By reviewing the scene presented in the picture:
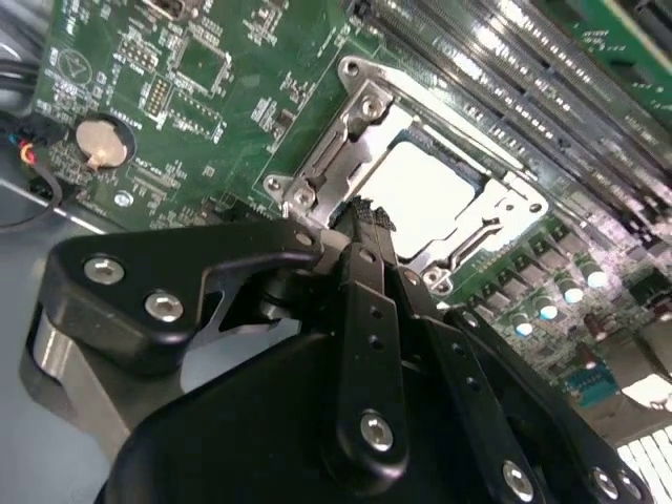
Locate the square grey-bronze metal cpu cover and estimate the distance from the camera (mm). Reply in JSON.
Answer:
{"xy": [336, 158], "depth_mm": 160}

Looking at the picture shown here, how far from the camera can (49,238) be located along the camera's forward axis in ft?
0.567

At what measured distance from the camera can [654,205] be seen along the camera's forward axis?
0.525 ft

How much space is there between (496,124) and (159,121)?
129 mm

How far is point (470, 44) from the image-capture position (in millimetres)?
137

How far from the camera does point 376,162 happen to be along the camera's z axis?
0.159 metres

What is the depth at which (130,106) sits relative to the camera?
0.160m

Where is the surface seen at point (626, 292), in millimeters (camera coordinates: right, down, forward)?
(139, 20, 196)

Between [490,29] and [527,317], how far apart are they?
0.136 metres

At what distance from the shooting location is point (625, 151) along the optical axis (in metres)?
0.154

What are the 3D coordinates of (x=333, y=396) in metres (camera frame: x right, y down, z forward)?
(0.000, 0.024, 0.068)

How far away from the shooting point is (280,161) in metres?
0.169

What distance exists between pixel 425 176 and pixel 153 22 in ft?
0.364

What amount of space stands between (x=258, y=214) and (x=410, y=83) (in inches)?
3.25

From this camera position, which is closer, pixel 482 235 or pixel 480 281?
pixel 482 235

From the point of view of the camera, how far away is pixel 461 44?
0.137 metres

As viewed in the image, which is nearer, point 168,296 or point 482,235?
point 168,296

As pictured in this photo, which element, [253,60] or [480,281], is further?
[480,281]

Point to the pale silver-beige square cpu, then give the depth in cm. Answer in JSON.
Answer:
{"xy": [419, 194], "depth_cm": 16.4}
